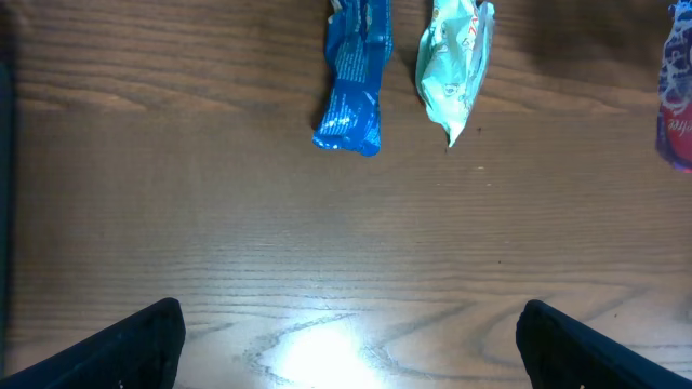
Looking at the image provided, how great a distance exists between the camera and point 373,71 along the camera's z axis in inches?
10.77

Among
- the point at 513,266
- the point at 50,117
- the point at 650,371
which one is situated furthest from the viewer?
the point at 513,266

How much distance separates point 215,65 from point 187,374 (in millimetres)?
259

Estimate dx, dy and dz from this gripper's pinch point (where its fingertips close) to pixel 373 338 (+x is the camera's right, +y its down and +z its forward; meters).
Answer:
(0.023, 0.097, 0.223)

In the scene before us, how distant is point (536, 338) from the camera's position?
0.088 meters

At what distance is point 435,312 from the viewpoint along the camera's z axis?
1.070 ft

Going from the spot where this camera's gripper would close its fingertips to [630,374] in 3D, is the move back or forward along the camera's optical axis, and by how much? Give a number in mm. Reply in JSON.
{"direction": "back", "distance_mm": 35}

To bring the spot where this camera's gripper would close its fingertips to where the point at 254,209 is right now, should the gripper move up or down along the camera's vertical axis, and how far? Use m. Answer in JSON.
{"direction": "up", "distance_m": 0.022}

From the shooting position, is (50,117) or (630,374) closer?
(630,374)

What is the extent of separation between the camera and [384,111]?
0.310m

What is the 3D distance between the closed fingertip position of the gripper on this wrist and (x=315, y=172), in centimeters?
21.6

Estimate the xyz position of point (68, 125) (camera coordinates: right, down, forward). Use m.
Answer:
(-0.219, -0.054, 0.271)

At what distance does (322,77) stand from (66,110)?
203 millimetres

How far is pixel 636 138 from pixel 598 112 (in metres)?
0.051

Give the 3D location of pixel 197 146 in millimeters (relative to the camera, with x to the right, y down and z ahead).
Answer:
(-125, -40, 287)

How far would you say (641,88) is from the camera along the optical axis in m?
0.349

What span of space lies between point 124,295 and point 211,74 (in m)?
0.194

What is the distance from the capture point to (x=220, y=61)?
0.939ft

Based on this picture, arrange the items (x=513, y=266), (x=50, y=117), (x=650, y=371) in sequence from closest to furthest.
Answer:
(x=650, y=371)
(x=50, y=117)
(x=513, y=266)

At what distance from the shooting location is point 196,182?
28.8cm

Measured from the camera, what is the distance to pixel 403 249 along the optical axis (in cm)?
31.9

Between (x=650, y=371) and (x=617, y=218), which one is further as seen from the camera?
(x=617, y=218)

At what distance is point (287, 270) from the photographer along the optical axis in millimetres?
303

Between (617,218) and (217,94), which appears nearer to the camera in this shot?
(217,94)

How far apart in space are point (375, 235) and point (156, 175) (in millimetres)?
190

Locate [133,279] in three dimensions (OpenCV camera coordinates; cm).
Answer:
(-17.6, 6.9, 28.4)

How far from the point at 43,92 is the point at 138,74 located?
70 mm
